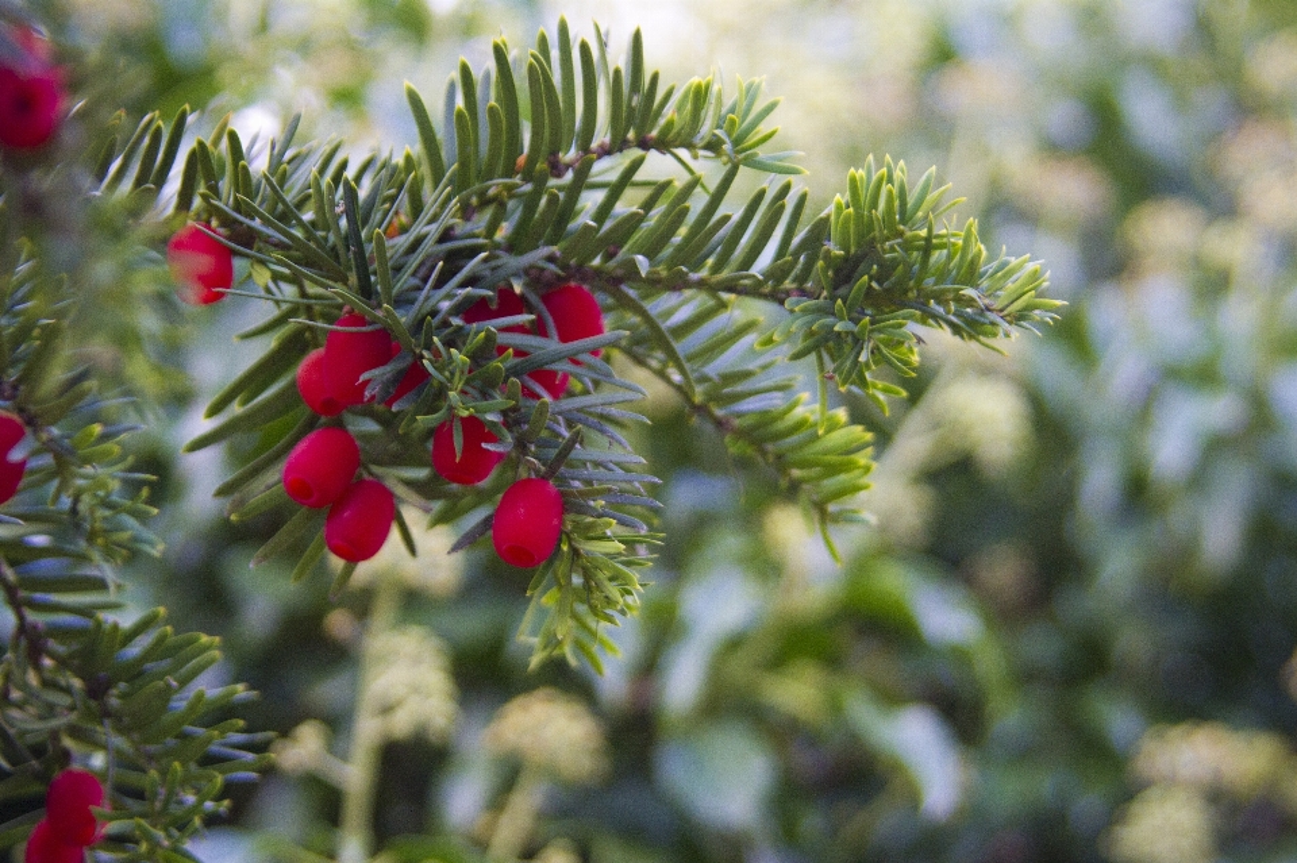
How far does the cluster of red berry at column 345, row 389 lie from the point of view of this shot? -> 7.2 inches
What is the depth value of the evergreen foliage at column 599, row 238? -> 7.6 inches
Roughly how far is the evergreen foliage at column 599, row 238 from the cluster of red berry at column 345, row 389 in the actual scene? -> 1.5 inches
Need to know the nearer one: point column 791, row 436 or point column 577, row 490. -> point column 577, row 490
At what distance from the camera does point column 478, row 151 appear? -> 7.8 inches
